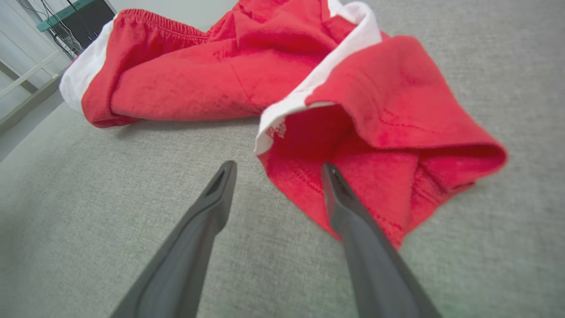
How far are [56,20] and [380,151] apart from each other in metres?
1.951

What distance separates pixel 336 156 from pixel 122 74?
0.179 meters

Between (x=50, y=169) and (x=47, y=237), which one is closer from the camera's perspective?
(x=47, y=237)

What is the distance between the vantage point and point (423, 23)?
160 mm

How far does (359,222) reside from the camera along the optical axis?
7.3cm

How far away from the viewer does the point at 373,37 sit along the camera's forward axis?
100 millimetres

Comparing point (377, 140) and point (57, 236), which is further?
point (57, 236)

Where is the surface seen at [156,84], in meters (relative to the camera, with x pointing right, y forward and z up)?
(-0.089, 0.152, 0.052)

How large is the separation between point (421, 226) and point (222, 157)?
0.110m

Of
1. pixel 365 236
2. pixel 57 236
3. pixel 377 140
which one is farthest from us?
pixel 57 236

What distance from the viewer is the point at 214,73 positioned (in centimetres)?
13.7

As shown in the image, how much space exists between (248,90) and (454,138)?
102mm

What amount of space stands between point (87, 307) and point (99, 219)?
0.182 ft

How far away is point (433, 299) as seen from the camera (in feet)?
0.226

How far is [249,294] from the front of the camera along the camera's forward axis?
0.287 ft

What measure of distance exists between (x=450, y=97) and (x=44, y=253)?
26.8 centimetres

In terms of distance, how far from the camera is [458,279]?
2.75 inches

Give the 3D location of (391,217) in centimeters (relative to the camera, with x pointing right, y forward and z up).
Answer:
(4.3, 8.3, -2.4)

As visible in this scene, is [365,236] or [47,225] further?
[47,225]

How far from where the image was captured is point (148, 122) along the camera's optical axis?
193 mm

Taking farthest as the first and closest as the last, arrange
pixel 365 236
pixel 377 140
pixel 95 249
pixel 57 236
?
1. pixel 57 236
2. pixel 95 249
3. pixel 377 140
4. pixel 365 236

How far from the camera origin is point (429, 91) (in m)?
0.096

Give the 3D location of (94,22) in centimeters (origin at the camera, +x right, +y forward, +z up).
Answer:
(-122.1, 134.3, 87.6)
